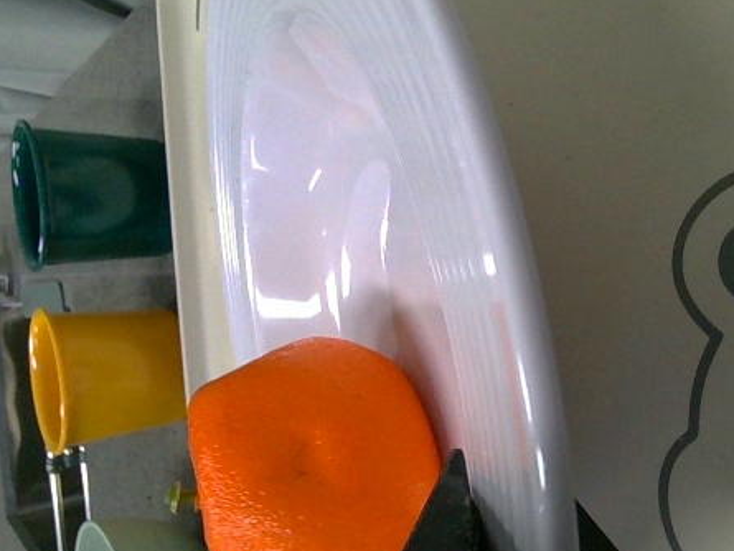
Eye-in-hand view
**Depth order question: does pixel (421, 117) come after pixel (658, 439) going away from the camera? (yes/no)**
No.

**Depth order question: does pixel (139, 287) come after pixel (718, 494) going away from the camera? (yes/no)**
Yes.

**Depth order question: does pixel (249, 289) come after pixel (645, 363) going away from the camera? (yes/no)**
Yes.

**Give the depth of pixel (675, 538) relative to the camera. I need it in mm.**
Estimated at 125 mm.

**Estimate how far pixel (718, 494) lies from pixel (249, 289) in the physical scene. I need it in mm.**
They're about 160 mm apart.

